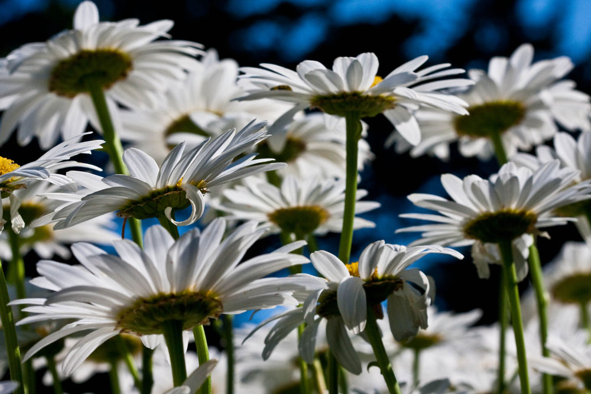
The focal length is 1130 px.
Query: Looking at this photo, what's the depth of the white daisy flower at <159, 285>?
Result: 289 mm
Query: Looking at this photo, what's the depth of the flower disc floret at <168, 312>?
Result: 290 mm
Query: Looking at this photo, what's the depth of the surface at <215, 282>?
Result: 292 mm
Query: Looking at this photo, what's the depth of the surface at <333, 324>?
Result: 334 mm
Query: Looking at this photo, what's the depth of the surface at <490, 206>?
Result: 366 mm
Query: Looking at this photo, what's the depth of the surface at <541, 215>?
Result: 375 mm
